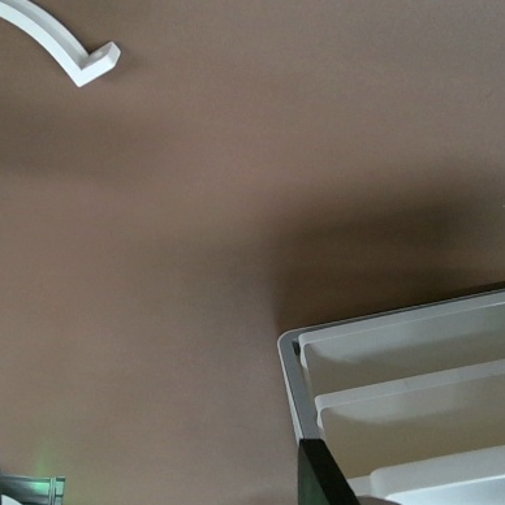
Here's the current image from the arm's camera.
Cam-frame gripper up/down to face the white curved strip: Up.
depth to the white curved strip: 28.2 cm.
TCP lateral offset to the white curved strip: 4.7 cm left.
